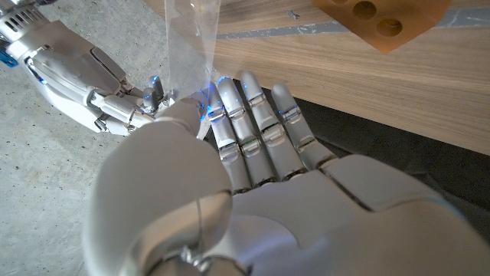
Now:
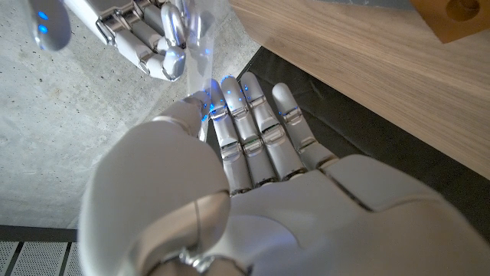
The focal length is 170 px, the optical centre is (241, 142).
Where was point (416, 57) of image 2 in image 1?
[367, 63]
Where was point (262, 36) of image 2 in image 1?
[232, 70]
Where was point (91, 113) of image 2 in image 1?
[76, 186]
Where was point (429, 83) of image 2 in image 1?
[385, 82]
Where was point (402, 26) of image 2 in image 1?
[348, 43]
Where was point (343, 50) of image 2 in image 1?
[306, 69]
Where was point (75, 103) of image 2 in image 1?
[57, 180]
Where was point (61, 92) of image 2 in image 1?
[41, 173]
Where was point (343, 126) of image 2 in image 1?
[326, 132]
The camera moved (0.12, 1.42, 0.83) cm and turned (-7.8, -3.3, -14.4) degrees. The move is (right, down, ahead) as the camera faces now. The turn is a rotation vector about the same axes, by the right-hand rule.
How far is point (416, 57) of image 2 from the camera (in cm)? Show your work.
Same point in image 1: (367, 63)
Lens distortion: small, but non-square pixels can throw off triangulation
Estimated depth ~ 23.1 cm
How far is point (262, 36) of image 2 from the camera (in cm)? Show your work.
Same point in image 1: (232, 70)
Lens distortion: small, but non-square pixels can throw off triangulation
Estimated depth ~ 68.1 cm
